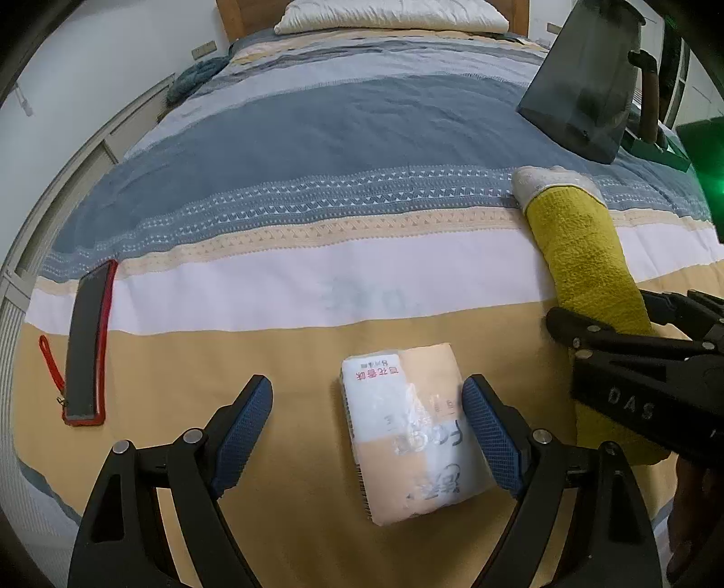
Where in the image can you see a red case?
[88,339]

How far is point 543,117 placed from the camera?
0.214 meters

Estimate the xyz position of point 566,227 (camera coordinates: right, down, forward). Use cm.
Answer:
(11.5, -4.5, 12.3)

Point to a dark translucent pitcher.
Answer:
(583, 81)

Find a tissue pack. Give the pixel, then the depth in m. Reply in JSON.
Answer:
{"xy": [412, 425], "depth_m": 0.097}

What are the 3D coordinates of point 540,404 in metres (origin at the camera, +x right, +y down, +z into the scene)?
(0.086, 0.047, 0.110)

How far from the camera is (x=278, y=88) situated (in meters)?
0.358

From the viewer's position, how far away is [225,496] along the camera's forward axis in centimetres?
10.1

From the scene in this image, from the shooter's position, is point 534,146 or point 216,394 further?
point 534,146

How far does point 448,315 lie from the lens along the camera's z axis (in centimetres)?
13.5

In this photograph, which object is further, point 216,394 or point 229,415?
point 216,394

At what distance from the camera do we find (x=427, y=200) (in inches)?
6.77

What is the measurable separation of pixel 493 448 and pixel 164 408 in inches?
6.43

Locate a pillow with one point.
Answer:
(388, 16)

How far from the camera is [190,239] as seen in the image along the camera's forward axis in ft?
0.587

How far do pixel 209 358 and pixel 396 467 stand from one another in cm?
11.1

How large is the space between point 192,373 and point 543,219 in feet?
0.732

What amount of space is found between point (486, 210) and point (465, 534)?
18.5 cm

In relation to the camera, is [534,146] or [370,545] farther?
[534,146]

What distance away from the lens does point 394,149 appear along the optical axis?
206mm

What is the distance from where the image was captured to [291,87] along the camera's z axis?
346mm
